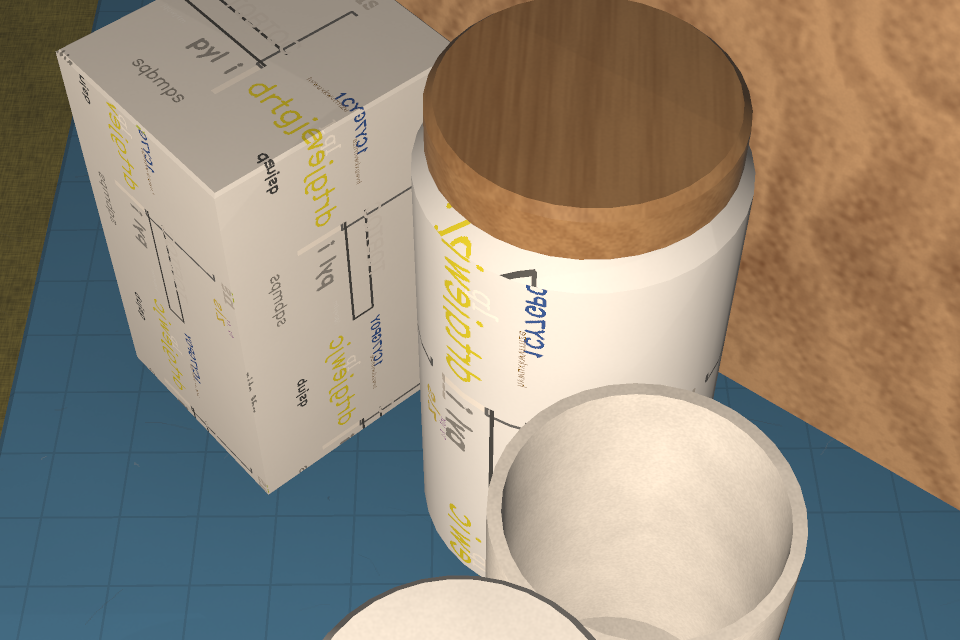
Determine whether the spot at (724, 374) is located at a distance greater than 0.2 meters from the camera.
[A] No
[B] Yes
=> B
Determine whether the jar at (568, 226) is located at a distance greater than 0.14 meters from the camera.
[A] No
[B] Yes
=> B
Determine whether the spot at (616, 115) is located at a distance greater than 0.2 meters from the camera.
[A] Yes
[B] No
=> A
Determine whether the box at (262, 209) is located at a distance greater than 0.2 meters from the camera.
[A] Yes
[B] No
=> A
